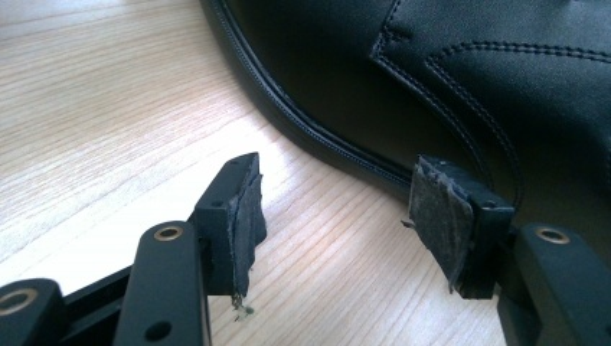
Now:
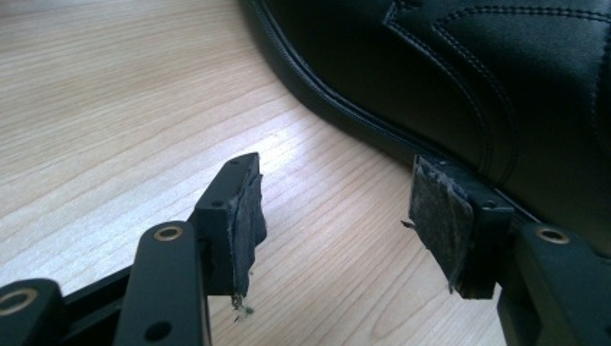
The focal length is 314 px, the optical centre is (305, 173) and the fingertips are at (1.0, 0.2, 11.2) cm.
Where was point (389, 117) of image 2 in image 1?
[379, 152]
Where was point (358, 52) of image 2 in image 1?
[342, 85]
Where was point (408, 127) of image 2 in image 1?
[400, 164]
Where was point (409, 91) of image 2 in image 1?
[401, 129]
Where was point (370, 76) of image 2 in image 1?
[357, 111]
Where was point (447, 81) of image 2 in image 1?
[443, 123]
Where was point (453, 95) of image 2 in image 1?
[449, 137]
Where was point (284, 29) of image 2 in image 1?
[260, 56]
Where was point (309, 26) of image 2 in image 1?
[286, 55]
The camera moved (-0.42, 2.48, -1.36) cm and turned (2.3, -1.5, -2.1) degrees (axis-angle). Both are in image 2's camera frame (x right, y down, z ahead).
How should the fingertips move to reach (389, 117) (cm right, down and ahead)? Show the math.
In image 1: (379, 152)
Lens distortion: small
Corrected for the turn = (379, 152) rotated by (-2.3, 1.5, 2.1) degrees = (388, 167)
Shift in y = 167 - 117 = 50 px
Pixels from centre = 167 - 173 = -6 px
Depth = (focal length · move down - pixels from centre · move ahead) / shift = (314 · 2.48 - (-6) · (-1.36)) / 50 = (778.72 - 8.16) / 50 = 770.56 / 50 = 15.4 cm
Right of the camera = (x - centre x) · depth / focal length = (389 - 305) · 15.4 / 314 = 4.1 cm
Down from the camera = (y - centre y) · depth / focal length = (117 - 173) · 15.4 / 314 = -2.7 cm
Offset = (right, down, depth) - fingertips = (4.1, -2.7, 15.4) - (1.0, 0.2, 11.2) = (3.1, -2.9, 4.2) cm
Would the fingertips close on that exact spot? no
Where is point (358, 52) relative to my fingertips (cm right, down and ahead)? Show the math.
In image 1: (342, 85)
Lens distortion: small
Corrected for the turn = (342, 85) rotated by (-2.3, 1.5, 2.1) degrees = (353, 100)
Shift in y = 100 - 52 = 48 px
Pixels from centre = 100 - 173 = -73 px
Depth = (focal length · move down - pixels from centre · move ahead) / shift = (314 · 2.48 - (-73) · (-1.36)) / 48 = (778.72 - 99.28) / 48 = 679.44 / 48 = 14.2 cm
Right of the camera = (x - centre x) · depth / focal length = (358 - 305) · 14.2 / 314 = 2.4 cm
Down from the camera = (y - centre y) · depth / focal length = (52 - 173) · 14.2 / 314 = -5.5 cm
Offset = (right, down, depth) - fingertips = (2.4, -5.5, 14.2) - (1.0, 0.2, 11.2) = (1.4, -5.7, 3.0) cm
Would the fingertips close on that exact spot? no
